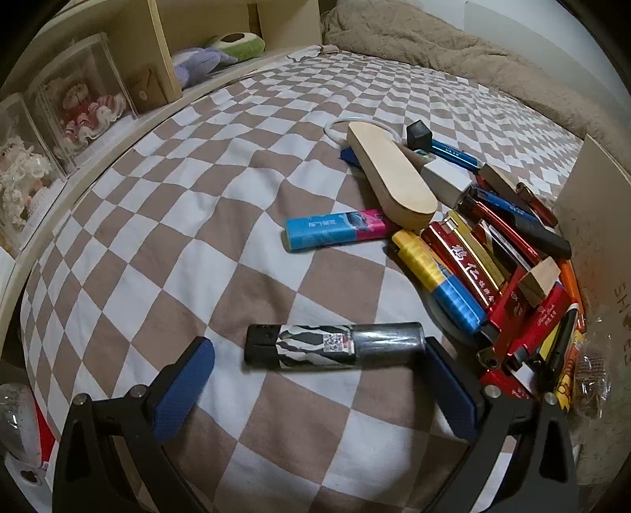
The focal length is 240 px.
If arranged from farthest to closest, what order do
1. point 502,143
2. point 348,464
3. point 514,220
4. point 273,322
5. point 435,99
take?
1. point 435,99
2. point 502,143
3. point 514,220
4. point 273,322
5. point 348,464

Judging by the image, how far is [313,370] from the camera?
10.0cm

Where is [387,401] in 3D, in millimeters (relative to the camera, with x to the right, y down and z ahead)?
(33, 57, 92)

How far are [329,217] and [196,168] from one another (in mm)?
136

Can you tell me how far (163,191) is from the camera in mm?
171

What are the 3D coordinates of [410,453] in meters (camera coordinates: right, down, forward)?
(0.043, 0.079, 0.077)

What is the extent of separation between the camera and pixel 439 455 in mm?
75

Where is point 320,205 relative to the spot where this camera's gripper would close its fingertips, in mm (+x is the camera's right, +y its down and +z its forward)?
(5, -78, 25)

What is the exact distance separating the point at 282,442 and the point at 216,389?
0.124 feet

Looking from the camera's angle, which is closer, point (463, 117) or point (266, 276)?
point (266, 276)

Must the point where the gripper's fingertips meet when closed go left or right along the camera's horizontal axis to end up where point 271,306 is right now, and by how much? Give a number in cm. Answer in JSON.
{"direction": "left", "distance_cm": 2.0}

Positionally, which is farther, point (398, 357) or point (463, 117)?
point (463, 117)

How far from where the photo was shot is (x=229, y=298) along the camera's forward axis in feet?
0.389

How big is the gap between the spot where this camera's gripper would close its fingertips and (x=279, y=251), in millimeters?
49

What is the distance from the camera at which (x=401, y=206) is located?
0.125m

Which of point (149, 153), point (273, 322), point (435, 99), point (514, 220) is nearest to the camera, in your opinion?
point (273, 322)

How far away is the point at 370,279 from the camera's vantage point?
12.6cm

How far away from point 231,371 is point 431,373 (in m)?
0.089

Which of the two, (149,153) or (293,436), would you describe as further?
(149,153)

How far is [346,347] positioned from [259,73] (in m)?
0.556

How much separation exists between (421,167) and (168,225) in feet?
0.671

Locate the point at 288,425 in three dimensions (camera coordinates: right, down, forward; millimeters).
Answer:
(-10, 64, 87)

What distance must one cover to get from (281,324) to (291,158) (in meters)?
0.142

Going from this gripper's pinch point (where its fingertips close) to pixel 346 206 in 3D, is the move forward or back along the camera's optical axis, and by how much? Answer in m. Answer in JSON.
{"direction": "forward", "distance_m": 0.025}

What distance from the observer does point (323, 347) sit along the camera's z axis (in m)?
0.097

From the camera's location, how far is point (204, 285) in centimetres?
12.2

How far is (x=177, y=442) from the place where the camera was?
0.253 feet
